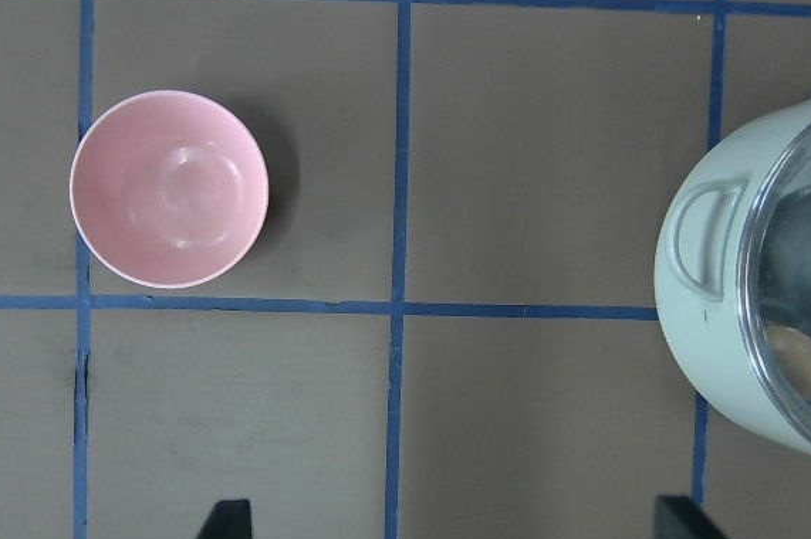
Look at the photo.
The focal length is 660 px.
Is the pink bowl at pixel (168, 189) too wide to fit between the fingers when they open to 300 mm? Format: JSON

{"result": false}

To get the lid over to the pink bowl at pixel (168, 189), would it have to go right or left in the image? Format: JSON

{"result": "left"}

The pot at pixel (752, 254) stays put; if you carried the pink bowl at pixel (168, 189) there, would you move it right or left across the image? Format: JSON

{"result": "right"}

